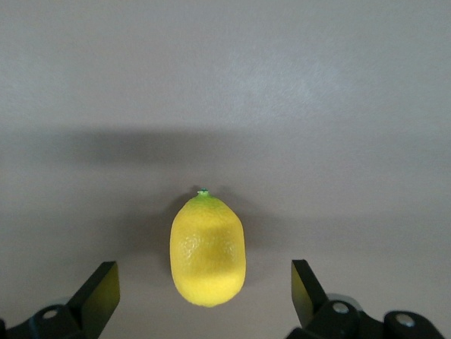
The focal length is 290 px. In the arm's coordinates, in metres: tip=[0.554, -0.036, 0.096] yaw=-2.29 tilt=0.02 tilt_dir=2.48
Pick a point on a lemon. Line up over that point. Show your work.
Lemon: pixel (206, 245)
Going straight down, the gripper lands at: (209, 234)
Error right in the picture ≈ -0.001 m
Error up in the picture ≈ -0.008 m
Picture right, in the arm's axes = (cos(yaw), sin(yaw)) = (cos(-2.29), sin(-2.29)) = (-0.659, -0.752)
Picture up, in the arm's axes = (-sin(yaw), cos(yaw)) = (0.752, -0.659)
Move = error right × picture right + error up × picture up = -0.001 × (-0.659, -0.752) + (-0.008) × (0.752, -0.659) = (-0.005, 0.006) m
Target = tip + move = (0.554, -0.036) + (-0.005, 0.006) = (0.549, -0.030) m
Length of the move = √((-0.005)² + 0.006²) = 0.008 m
Lined up before the move (within 0.02 m)? 0.008 < 0.02, so yes
